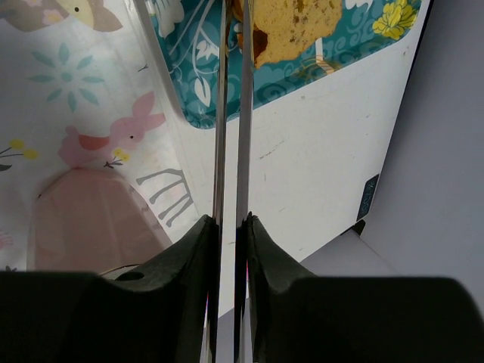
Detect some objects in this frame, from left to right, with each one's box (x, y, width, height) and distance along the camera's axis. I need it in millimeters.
1. floral placemat: [0, 0, 198, 271]; 185 mm
2. teal floral tray: [147, 0, 273, 129]; 200 mm

